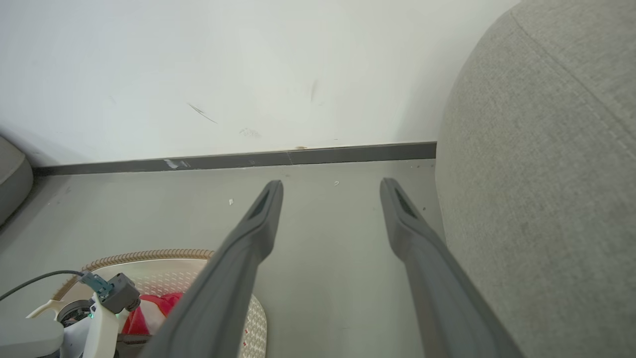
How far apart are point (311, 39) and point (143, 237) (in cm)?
56.5

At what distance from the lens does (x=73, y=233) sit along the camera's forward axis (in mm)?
629

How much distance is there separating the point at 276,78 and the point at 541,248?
422mm

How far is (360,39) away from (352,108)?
123 mm

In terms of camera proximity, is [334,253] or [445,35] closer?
[445,35]

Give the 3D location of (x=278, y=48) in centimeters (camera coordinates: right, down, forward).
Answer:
(-6.4, -20.3, 39.2)

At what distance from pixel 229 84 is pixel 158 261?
32.1cm

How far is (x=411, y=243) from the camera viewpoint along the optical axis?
80mm

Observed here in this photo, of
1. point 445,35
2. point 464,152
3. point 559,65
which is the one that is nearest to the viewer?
point 559,65

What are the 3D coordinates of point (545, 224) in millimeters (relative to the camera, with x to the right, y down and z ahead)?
(114, 25, 121)

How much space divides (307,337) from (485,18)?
50.4cm

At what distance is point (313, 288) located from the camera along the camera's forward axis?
1.332ft

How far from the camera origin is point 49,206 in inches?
28.99

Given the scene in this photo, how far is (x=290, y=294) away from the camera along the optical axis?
407 millimetres

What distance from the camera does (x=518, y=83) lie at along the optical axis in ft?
0.527

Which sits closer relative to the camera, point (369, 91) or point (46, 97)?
point (369, 91)

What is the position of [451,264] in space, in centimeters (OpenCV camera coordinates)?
(3.8, 2.6, 7.0)

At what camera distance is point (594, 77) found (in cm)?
11.7

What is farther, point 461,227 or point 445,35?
point 445,35

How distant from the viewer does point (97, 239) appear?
1.953 feet

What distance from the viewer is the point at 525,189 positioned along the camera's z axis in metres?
0.138

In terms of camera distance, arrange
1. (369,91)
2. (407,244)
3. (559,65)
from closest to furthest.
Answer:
1. (407,244)
2. (559,65)
3. (369,91)

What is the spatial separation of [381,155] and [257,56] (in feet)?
1.027
